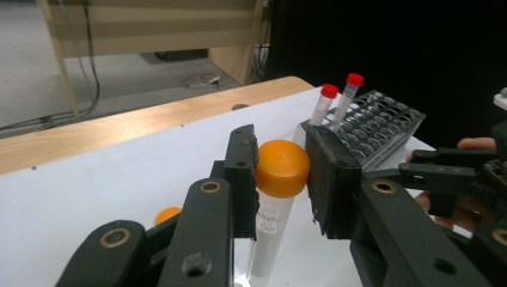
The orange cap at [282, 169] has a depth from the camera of 4 inches.
